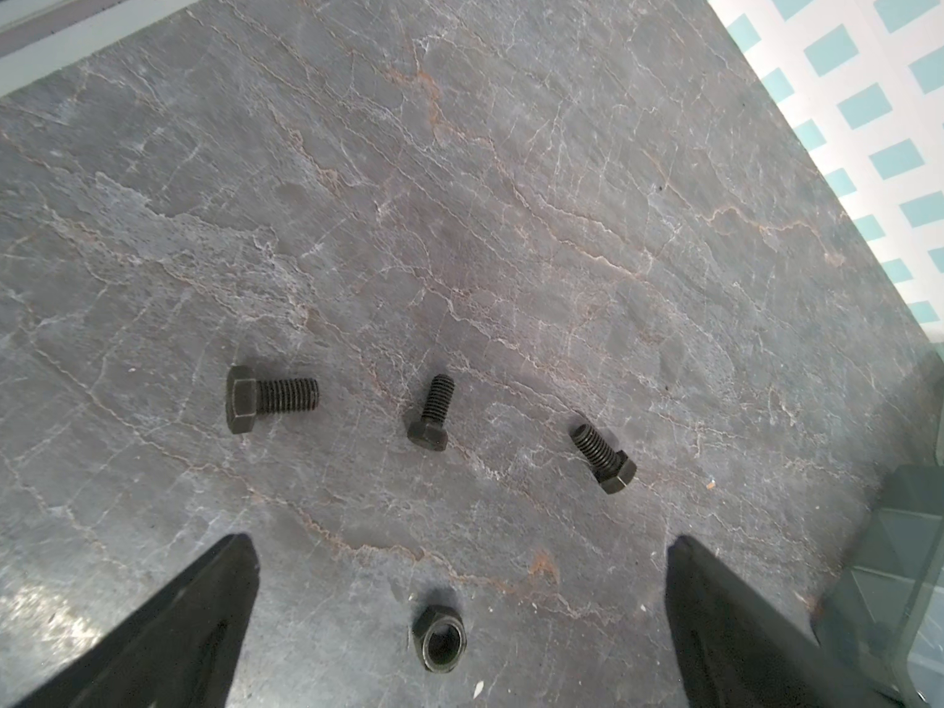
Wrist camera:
Prompt: If this shot were displayed mirrored, like a selfie preview, is the black nut near (442,642) on the right or left of the short black screw near (615,469)?
Response: Right

Prompt: Numbering the items starting from the image's right edge, which gets number 1, the short black screw near (615,469) or the hex-head screw near (429,436)?
Response: The short black screw

